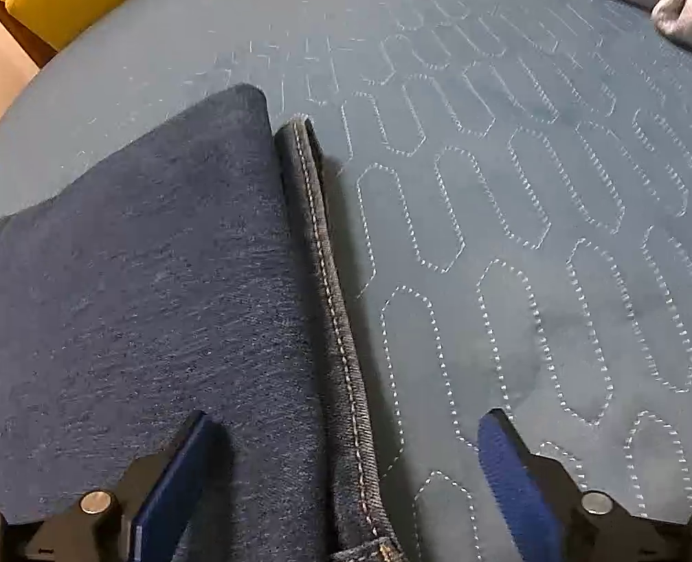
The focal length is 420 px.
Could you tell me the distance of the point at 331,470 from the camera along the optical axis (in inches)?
3.91

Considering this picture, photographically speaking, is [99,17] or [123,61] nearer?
[123,61]

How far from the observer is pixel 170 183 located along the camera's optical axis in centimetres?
15.9

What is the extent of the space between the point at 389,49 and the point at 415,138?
0.336 feet

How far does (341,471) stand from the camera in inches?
3.93

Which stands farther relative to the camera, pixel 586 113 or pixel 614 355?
pixel 586 113

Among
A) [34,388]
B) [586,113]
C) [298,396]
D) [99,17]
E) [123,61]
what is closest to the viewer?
[298,396]

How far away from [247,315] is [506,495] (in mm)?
85

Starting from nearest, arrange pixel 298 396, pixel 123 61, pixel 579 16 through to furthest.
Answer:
pixel 298 396 < pixel 579 16 < pixel 123 61

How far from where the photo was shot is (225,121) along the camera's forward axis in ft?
0.523

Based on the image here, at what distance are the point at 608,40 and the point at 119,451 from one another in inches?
13.00

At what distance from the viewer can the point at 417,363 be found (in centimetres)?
14.0

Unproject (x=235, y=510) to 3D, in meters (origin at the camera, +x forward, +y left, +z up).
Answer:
(0.091, 0.028, -0.056)

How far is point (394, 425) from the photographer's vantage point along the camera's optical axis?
0.131m

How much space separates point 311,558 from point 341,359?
60mm

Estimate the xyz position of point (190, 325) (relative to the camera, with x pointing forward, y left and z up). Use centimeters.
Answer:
(12.8, 4.9, -1.4)

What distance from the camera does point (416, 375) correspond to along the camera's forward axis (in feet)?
0.453

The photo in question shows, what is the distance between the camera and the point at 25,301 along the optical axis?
182 millimetres

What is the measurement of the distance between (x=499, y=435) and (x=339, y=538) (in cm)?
4.7

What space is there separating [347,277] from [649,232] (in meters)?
0.123

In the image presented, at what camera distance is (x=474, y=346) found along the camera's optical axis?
136mm

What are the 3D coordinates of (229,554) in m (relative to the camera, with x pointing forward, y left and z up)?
(0.084, 0.029, -0.066)

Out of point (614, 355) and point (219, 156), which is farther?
point (219, 156)
